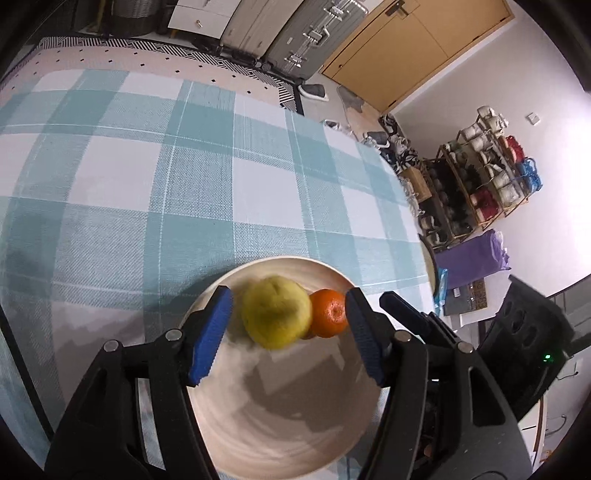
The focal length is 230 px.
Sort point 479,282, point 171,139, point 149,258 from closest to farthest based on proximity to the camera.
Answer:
1. point 149,258
2. point 171,139
3. point 479,282

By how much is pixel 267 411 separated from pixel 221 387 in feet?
0.142

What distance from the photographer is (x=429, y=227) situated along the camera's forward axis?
1.382 meters

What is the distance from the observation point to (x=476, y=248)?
105.3 centimetres

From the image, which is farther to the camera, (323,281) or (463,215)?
(463,215)

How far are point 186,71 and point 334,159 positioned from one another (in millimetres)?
985

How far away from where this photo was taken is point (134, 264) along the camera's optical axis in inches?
5.06

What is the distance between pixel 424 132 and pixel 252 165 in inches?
84.57

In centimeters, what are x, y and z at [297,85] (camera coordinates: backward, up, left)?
(-123.2, 92.8, -4.9)

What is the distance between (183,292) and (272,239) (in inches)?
3.56

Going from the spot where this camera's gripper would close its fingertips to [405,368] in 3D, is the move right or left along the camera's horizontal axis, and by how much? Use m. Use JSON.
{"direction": "right", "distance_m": 0.037}

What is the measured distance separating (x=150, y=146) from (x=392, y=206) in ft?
1.154

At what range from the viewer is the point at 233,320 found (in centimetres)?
14.9

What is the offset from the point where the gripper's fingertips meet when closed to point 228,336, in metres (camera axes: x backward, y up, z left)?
(-0.012, -0.039, 0.043)

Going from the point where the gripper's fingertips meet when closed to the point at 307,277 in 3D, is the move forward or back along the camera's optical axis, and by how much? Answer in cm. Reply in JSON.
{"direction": "forward", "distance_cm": 5.2}

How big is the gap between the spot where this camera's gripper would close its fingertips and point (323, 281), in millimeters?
66

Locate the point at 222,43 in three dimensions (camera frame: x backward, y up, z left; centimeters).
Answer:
(-92.7, 107.8, 38.8)

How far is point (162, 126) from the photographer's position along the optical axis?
17.6 cm

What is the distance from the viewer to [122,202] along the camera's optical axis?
136mm

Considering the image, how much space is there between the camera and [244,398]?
0.423 feet

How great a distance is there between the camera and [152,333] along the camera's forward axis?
0.390 ft

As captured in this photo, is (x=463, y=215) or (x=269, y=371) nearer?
(x=269, y=371)

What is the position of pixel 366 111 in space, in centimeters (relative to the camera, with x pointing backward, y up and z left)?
(-177.9, 109.3, -69.9)

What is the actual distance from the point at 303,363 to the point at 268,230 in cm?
12.0

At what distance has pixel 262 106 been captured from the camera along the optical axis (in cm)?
26.7

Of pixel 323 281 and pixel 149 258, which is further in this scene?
pixel 323 281

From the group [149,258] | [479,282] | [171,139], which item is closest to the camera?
[149,258]
